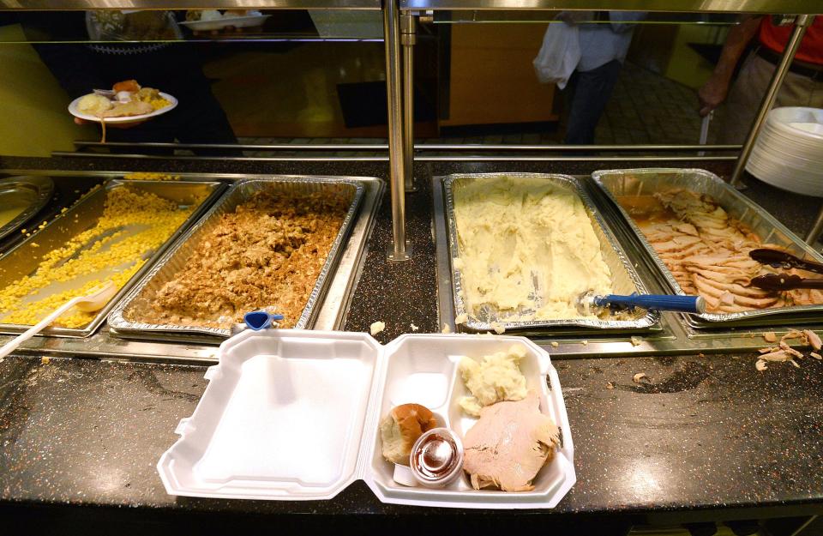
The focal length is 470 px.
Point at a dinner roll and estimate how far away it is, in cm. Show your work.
Location: (404, 430)
Edges: (385, 457), (422, 406)
Apparent size = √((422 - 385)² + (457 - 406)²) = 63 px
Actual size ≈ 6.8 cm
Distance = focal length × actual size / apparent size = 470 × 6.8 / 63 = 50.7 cm
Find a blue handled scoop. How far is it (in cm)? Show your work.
Location: (640, 302)
Edges: (577, 302), (704, 304)
Apparent size = √((704 - 577)² + (304 - 302)²) = 127 px
Actual size ≈ 16.9 cm
Distance = focal length × actual size / apparent size = 470 × 16.9 / 127 = 62.5 cm
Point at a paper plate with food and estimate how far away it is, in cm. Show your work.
Location: (122, 104)
Edges: (69, 108), (177, 99)
Apparent size = √((177 - 69)² + (108 - 99)²) = 108 px
Actual size ≈ 21.5 cm
Distance = focal length × actual size / apparent size = 470 × 21.5 / 108 = 93.6 cm
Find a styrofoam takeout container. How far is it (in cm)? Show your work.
Location: (339, 412)
Edges: (177, 429), (565, 408)
Apparent size = √((565 - 177)² + (429 - 408)²) = 389 px
Actual size ≈ 45.2 cm
Distance = focal length × actual size / apparent size = 470 × 45.2 / 389 = 54.6 cm
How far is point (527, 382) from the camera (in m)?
0.564
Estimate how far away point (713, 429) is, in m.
0.552
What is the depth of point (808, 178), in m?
0.870
